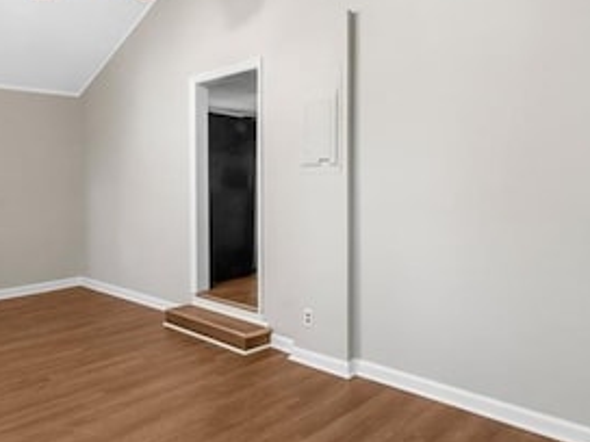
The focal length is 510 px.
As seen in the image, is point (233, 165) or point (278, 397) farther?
point (233, 165)

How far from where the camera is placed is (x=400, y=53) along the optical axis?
2.96 m

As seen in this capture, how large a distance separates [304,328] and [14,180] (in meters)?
3.83

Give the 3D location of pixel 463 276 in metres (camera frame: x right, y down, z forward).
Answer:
(0.93, 0.29, 2.82)

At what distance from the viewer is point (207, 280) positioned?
4711 mm

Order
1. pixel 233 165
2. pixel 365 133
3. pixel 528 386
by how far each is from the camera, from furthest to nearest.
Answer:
pixel 233 165 → pixel 365 133 → pixel 528 386

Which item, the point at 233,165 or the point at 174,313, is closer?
the point at 174,313

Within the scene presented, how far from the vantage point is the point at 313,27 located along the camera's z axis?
11.1 feet

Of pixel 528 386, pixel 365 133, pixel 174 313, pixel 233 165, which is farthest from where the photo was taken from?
pixel 233 165

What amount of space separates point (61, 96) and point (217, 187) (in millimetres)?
2192

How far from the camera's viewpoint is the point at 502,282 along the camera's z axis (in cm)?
267

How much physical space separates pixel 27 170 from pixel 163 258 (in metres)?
2.03

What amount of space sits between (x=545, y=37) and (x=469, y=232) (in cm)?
106

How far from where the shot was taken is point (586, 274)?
2.40 meters

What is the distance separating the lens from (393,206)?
309cm

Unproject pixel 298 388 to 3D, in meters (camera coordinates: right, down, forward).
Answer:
(0.02, 1.00, 3.14)

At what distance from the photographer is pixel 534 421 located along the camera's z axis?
8.57 ft

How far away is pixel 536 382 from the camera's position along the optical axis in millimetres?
2599

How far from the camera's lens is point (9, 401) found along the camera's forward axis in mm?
2977

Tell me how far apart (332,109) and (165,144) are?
6.93 ft

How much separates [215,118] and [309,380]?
3.04 meters

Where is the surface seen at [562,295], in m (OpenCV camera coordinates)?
(1.31, 0.35, 2.48)

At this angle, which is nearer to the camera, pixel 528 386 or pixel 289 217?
pixel 528 386
